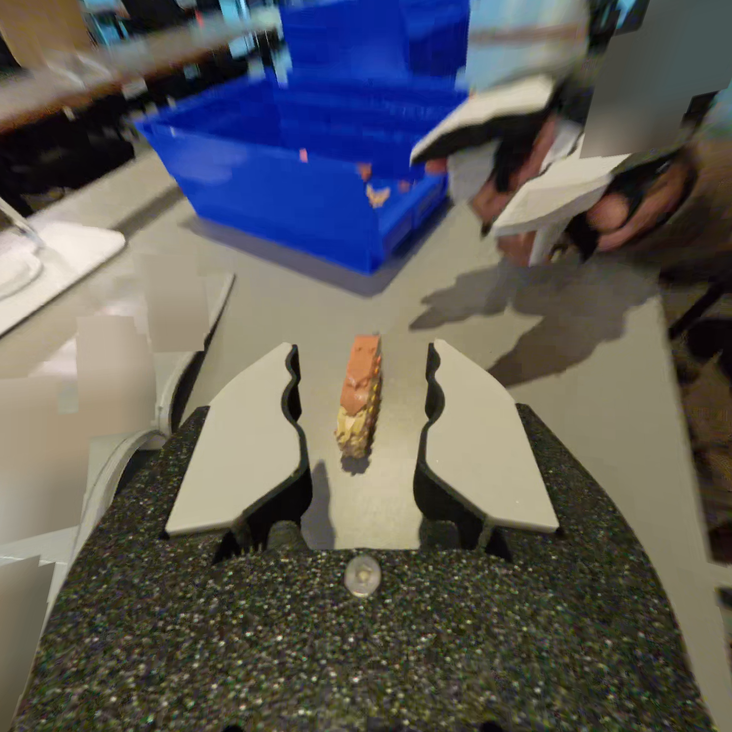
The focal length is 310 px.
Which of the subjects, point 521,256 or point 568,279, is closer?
point 521,256

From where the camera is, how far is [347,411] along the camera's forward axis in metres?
0.175

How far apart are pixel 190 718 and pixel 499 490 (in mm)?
61

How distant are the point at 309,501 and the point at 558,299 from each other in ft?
0.941

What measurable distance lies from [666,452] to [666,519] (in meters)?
0.042

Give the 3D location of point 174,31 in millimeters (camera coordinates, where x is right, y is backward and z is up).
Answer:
(-1303, -2085, 2269)

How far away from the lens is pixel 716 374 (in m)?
0.204

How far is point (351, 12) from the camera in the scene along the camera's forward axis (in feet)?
1.650

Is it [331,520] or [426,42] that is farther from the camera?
[426,42]

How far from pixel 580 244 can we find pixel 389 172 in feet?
1.000

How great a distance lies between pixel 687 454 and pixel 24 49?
2.244 metres

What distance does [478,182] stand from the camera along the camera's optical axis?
22.0cm

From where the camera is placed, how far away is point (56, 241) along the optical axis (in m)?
0.382

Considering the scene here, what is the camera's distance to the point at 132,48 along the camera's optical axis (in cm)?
176.1

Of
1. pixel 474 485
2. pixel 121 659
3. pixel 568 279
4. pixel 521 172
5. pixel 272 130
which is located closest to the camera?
pixel 121 659

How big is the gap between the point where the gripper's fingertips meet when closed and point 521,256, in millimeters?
171

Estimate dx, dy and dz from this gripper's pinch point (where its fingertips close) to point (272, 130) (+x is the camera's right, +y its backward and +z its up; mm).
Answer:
(-134, -300, 332)

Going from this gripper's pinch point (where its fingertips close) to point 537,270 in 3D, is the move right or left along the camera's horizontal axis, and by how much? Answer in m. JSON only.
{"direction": "right", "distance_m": 0.168}

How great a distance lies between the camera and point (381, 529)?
0.176 metres

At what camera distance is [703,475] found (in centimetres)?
19.3

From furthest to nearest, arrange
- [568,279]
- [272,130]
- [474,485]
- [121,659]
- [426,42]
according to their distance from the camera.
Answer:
[426,42] → [272,130] → [568,279] → [474,485] → [121,659]

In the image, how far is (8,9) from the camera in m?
1.110

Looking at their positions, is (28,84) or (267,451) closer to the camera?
(267,451)

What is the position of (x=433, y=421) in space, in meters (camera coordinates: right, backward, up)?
(0.023, -0.103, -0.019)

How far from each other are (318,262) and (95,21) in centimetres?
781.9

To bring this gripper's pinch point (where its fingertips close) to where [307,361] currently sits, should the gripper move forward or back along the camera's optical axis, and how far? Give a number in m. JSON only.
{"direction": "forward", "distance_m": 0.108}

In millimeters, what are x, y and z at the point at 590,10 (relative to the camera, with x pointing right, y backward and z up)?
(1087, -1488, 1723)
